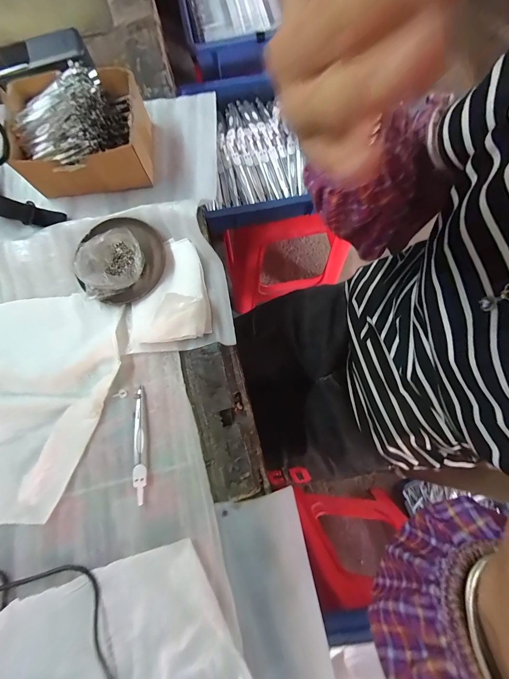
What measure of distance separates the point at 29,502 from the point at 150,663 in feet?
0.70

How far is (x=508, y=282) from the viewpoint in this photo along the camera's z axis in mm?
202

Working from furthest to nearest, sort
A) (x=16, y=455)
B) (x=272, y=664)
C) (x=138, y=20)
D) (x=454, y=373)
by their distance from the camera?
(x=138, y=20)
(x=16, y=455)
(x=272, y=664)
(x=454, y=373)

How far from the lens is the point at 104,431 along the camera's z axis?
0.34m

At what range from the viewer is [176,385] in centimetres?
34.6

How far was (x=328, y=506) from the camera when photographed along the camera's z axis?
29.60 inches

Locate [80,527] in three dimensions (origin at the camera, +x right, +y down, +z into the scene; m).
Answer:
(-0.196, 0.212, 0.315)

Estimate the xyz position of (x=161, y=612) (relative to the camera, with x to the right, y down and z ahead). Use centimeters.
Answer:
(-9.9, 28.9, 29.6)

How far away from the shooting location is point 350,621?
393mm

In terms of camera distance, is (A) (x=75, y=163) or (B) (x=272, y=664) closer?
(B) (x=272, y=664)

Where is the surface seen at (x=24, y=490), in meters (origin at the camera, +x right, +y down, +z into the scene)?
(-0.259, 0.170, 0.315)

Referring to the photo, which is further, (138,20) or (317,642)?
(138,20)

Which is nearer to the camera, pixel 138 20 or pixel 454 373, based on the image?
pixel 454 373

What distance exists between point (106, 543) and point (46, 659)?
12.0 cm

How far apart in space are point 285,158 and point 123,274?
378 mm

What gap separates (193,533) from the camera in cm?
31.3

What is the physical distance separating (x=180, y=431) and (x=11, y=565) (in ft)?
0.73

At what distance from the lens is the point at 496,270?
0.687 feet

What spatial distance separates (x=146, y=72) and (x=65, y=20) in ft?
0.69

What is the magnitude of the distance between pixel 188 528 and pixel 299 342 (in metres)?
0.29

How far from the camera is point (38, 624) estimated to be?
29.5cm

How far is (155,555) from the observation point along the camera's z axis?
0.31 m

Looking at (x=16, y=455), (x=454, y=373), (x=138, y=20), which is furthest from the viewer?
(x=138, y=20)
